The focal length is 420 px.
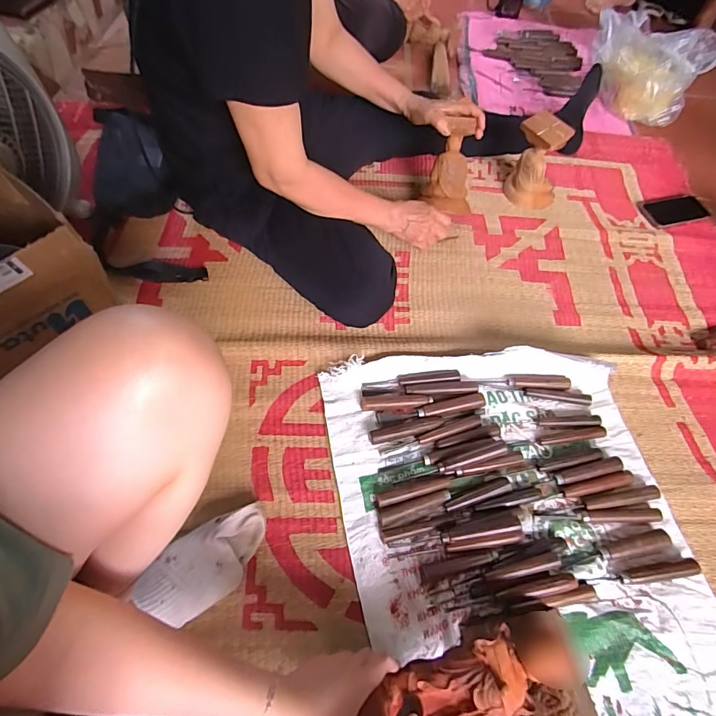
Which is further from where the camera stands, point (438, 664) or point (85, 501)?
point (438, 664)

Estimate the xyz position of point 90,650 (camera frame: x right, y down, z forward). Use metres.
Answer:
(-0.186, 0.203, 0.295)

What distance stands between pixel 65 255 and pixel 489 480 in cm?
67.9

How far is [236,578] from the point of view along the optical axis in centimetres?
54.0

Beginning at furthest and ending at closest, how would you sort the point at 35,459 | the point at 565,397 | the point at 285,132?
the point at 565,397, the point at 285,132, the point at 35,459

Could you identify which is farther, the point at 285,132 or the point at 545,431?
the point at 545,431

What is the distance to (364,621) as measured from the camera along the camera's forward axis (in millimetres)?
531

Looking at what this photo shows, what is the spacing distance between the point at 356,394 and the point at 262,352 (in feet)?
0.582

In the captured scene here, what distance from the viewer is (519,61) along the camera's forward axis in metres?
1.282

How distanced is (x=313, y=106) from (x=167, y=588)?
35.60 inches

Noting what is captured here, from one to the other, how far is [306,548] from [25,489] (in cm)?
38.4

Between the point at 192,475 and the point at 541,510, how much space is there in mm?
506

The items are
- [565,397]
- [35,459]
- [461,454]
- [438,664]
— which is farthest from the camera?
[565,397]

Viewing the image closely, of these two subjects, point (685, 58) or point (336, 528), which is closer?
point (336, 528)

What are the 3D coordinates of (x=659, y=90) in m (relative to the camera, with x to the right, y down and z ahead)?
(0.792, -0.703, 1.087)

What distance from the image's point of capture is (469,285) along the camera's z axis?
834 mm

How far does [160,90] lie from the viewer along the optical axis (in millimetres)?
622

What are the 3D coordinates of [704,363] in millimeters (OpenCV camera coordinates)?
(607, 10, 731)

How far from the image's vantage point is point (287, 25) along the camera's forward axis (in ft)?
1.922

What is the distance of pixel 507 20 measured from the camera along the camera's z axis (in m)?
1.413

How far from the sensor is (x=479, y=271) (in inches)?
33.61

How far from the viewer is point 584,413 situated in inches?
27.35

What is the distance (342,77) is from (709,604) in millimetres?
1034
